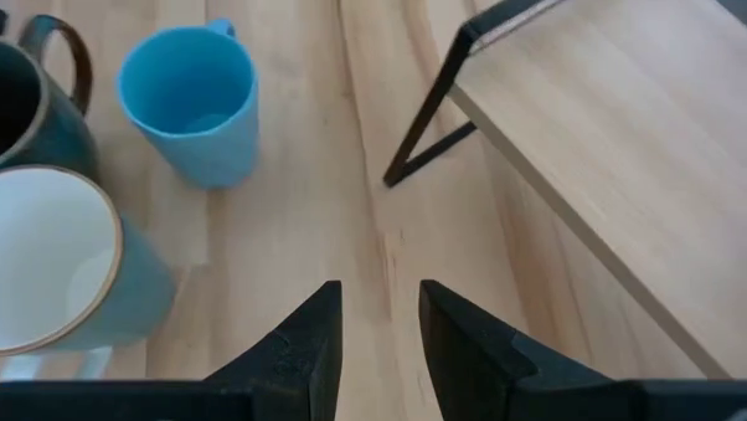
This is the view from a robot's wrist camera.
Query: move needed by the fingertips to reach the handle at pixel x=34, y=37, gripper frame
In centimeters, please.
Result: left: 29.6 cm, up: 8.9 cm, forward: 30.4 cm
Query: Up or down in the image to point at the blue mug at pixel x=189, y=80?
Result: up
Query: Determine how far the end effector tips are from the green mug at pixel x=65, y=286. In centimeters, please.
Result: 16.6 cm
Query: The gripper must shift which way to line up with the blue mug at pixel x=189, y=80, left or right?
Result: left
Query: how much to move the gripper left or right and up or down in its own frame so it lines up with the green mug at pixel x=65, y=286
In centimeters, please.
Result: left: 14.5 cm, down: 3.8 cm
